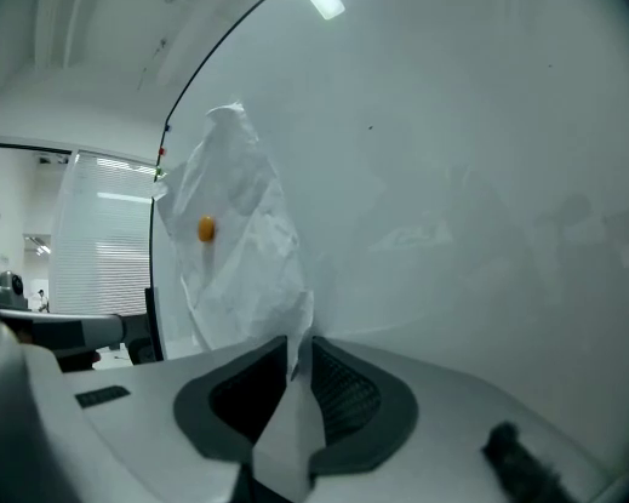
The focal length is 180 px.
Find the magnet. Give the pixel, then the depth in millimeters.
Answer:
(206,229), 173 millimeters

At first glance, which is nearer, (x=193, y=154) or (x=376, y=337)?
(x=376, y=337)

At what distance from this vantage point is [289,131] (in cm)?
12.3

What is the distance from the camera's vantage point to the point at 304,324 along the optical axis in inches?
4.32

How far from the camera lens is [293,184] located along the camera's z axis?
0.119 meters

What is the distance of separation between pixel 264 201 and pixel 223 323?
119 millimetres

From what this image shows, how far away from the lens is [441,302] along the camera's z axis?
73 mm

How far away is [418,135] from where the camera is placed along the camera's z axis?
0.078 metres

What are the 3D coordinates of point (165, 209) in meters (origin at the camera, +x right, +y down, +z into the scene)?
(-0.226, -0.064, 0.222)

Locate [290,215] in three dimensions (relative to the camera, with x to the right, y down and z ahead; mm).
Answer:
(-16, -24, 120)

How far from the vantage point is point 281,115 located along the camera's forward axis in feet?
0.421

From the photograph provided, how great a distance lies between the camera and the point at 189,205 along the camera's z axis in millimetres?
206

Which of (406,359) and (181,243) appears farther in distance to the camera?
(181,243)

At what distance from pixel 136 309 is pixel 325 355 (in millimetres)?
1727

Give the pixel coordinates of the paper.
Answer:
[242, 241]

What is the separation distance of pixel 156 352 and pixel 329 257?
0.516 metres

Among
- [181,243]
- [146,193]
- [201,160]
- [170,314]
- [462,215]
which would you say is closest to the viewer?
[462,215]

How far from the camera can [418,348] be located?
0.252 feet

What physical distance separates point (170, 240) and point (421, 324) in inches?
14.21
